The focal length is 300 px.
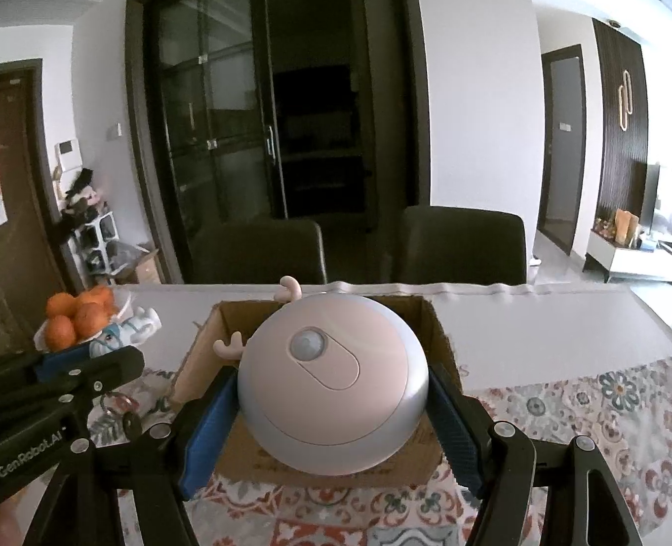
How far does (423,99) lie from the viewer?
3.680 feet

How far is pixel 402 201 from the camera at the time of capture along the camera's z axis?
159.2 cm

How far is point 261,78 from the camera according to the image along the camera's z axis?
4.060 ft

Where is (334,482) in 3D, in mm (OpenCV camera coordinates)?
(-1, 203, 246)

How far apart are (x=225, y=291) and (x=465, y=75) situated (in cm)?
128.2

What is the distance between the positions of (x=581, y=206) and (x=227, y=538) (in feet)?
10.22

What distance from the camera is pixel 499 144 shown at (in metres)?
1.17

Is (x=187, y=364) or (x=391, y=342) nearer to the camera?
(x=391, y=342)

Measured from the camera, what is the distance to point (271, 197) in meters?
1.52

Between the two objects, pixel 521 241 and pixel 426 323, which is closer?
pixel 426 323

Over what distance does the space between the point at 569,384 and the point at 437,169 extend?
44.25 inches

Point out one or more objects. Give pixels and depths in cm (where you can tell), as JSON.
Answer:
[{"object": "figurine", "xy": [125, 331], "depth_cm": 13.7}, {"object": "patterned cloth", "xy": [597, 419]}]

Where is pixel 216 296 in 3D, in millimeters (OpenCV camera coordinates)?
(-267, 51, 644)

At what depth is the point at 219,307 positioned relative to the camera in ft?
1.04

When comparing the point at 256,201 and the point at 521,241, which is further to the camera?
the point at 256,201

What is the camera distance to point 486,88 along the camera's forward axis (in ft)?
3.46

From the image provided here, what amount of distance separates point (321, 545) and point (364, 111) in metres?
1.61

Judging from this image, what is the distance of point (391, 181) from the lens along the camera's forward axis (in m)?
1.55
